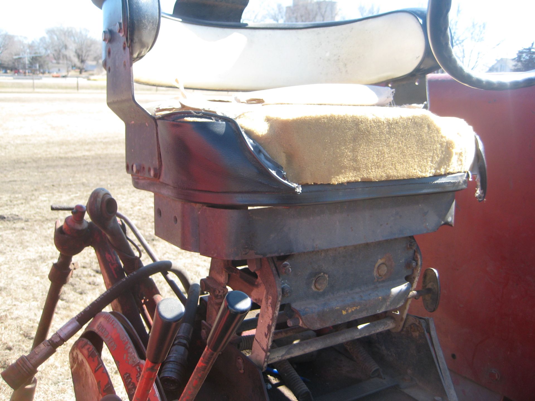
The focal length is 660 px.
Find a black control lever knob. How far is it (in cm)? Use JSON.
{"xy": [164, 329], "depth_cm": 76.8}
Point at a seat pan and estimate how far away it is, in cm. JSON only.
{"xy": [343, 132], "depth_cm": 90.9}
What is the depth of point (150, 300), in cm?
124.8
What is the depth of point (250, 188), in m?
0.856
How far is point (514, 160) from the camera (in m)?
1.319
